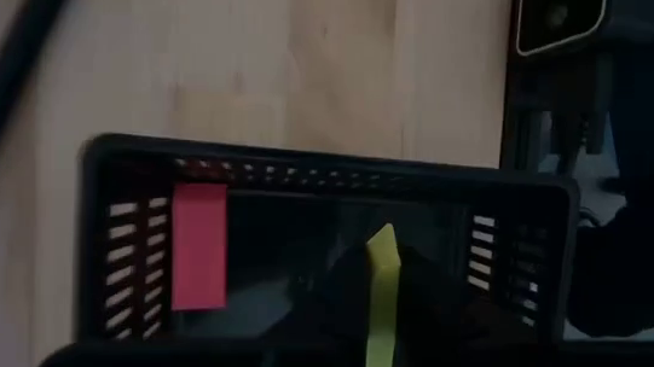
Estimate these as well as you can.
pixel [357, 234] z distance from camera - 17.9 centimeters
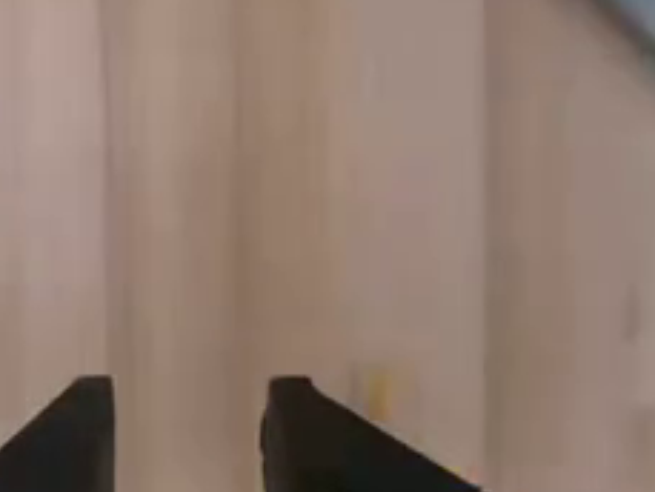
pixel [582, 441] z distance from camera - 15.5 centimeters
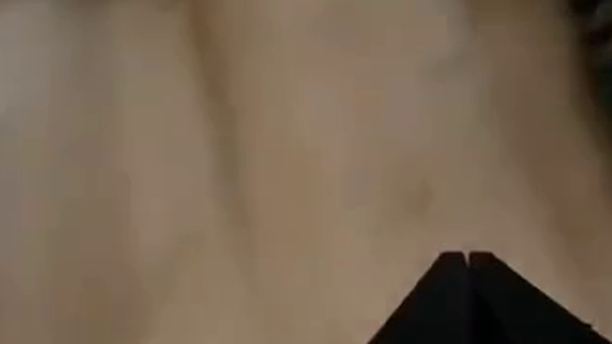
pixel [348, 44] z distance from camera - 33.6 centimeters
